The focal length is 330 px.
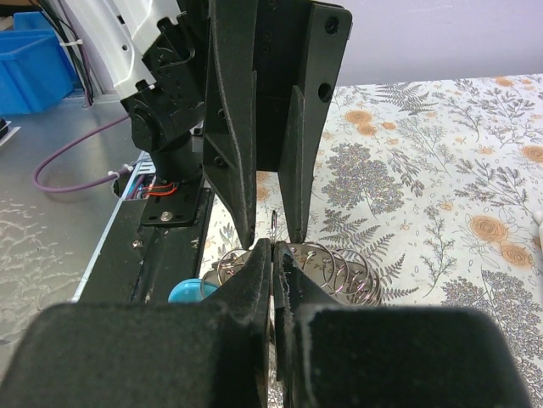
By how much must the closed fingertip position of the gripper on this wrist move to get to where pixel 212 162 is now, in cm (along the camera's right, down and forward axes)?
(-3.7, -4.6, 5.1)

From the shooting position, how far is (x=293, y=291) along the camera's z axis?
0.089 m

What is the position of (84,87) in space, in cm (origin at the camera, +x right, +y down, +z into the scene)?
(-38.2, -24.2, 66.1)

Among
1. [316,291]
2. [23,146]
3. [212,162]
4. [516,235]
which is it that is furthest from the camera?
[23,146]

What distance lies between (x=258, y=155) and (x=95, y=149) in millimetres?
462

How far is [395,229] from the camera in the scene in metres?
0.391

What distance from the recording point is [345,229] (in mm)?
398

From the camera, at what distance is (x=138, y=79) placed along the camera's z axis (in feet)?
1.159

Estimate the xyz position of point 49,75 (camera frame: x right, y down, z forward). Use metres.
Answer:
(-0.457, -0.269, 0.667)

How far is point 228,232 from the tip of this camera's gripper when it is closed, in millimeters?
266

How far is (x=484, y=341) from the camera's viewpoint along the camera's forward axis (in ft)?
0.105

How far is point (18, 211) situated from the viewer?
1.516ft

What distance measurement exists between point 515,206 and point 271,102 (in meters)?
0.368

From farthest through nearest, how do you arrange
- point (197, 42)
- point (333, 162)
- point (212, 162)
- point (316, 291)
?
point (333, 162) → point (197, 42) → point (212, 162) → point (316, 291)

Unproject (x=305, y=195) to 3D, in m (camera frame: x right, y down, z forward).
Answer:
(0.015, -0.006, 0.159)

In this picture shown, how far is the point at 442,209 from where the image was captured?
1.336 ft

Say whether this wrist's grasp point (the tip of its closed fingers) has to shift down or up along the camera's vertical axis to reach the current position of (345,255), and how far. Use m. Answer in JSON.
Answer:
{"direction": "down", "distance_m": 0.035}

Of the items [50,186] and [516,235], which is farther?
[50,186]

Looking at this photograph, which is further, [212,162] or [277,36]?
[212,162]

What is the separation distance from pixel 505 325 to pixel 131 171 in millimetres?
509

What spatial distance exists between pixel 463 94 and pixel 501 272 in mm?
386

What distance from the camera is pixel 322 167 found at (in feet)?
1.583

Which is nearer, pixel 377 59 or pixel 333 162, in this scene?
pixel 333 162

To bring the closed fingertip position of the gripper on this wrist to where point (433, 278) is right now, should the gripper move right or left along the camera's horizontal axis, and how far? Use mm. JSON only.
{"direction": "right", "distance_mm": 165}

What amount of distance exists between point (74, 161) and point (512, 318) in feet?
2.037

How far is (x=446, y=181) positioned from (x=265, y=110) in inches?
13.55

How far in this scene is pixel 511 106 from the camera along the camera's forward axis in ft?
1.822
